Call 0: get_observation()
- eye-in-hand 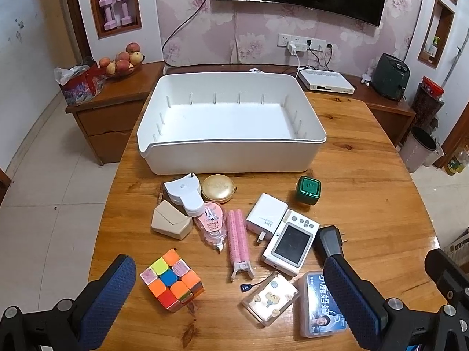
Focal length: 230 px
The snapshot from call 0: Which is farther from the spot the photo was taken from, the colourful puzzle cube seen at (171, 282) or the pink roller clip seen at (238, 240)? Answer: The pink roller clip.
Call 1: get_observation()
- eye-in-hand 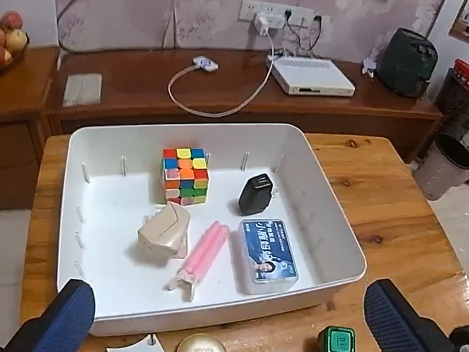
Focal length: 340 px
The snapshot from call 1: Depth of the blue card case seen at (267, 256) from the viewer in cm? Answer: 38 centimeters.
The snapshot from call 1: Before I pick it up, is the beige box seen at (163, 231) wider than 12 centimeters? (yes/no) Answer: No.
